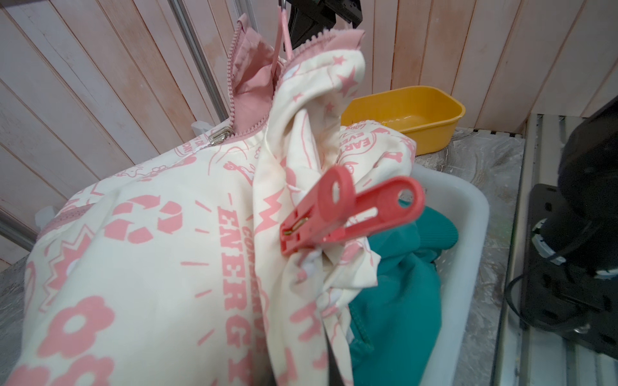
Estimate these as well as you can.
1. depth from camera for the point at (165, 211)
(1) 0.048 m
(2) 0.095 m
2
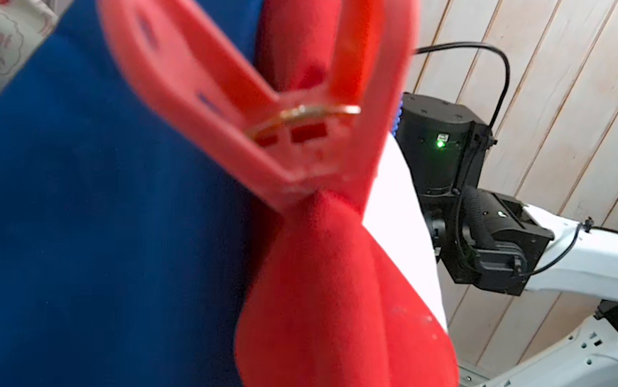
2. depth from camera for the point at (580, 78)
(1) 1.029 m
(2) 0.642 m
2
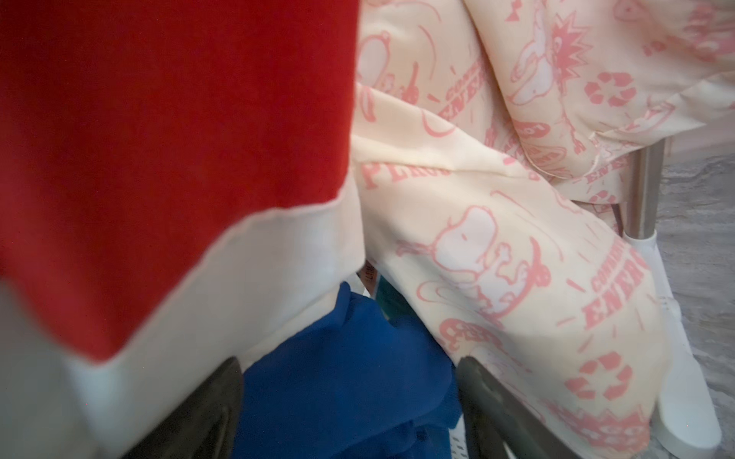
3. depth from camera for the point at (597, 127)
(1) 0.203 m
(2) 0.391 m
1
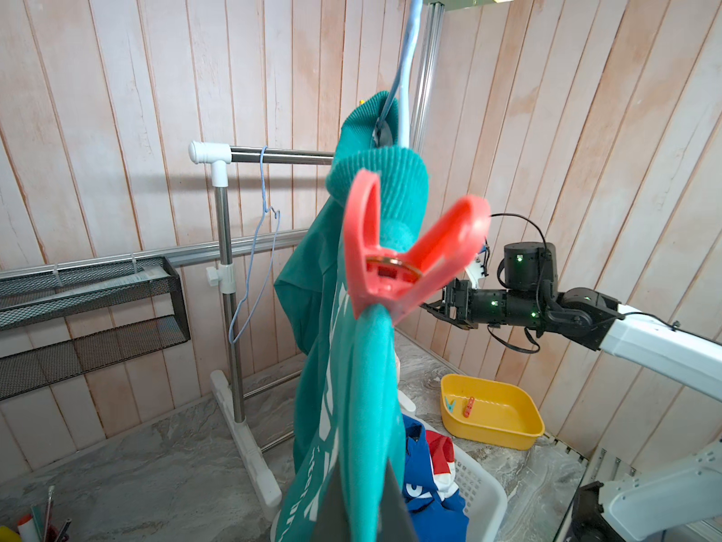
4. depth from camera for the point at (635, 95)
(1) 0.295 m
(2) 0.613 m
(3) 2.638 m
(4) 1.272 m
2
